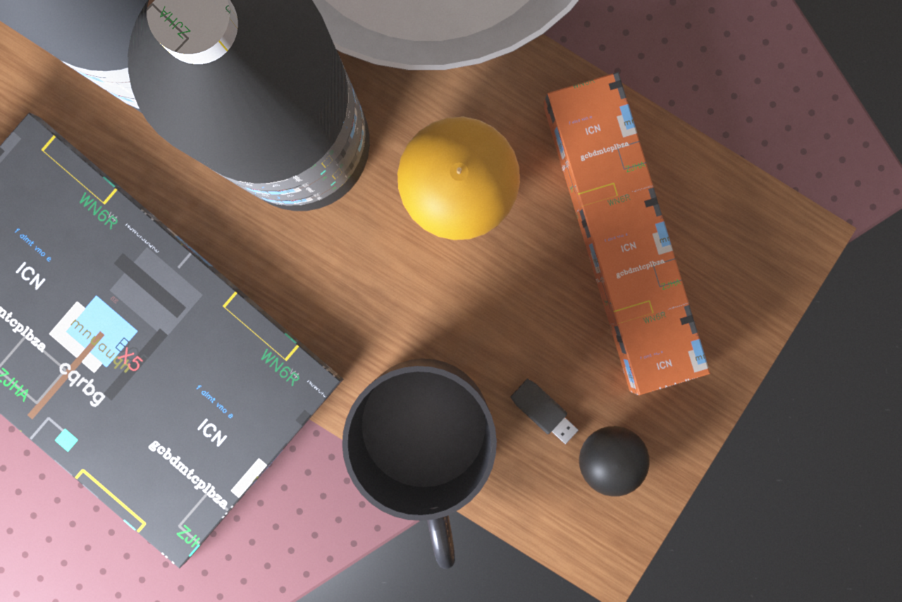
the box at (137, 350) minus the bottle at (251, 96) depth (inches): 10
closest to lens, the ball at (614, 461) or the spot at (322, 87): spot at (322, 87)
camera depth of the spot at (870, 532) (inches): 53
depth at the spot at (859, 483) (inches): 53
